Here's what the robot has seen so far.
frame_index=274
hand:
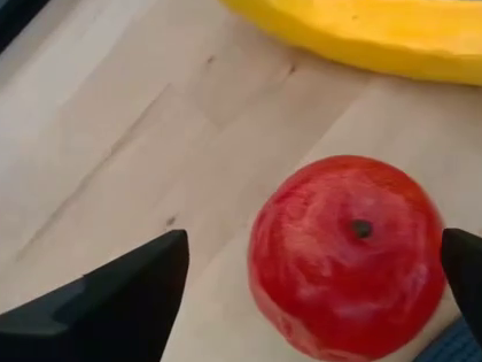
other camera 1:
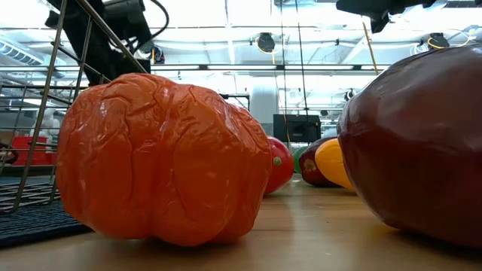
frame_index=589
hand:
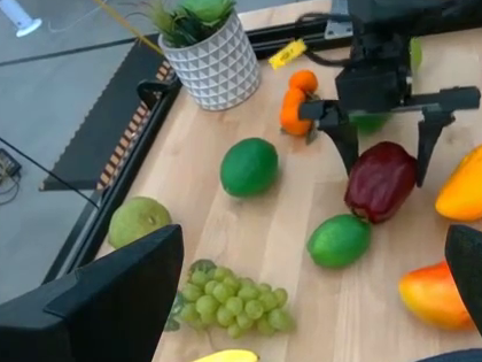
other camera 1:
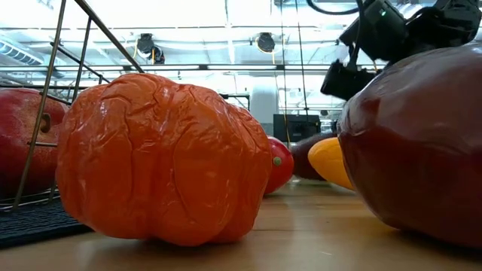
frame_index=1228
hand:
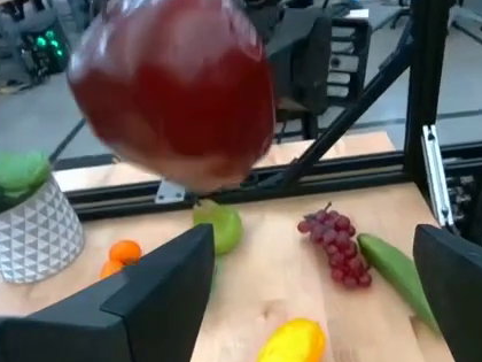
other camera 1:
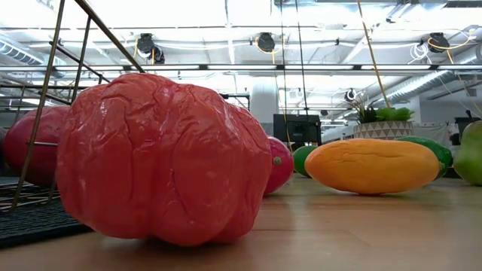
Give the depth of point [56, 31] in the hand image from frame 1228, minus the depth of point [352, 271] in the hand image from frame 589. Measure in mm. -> 4177 mm
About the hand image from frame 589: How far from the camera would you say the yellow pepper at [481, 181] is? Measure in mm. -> 333 mm
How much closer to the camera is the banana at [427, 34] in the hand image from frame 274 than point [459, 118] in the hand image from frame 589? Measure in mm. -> 282 mm
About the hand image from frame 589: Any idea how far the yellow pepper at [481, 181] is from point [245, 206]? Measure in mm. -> 275 mm
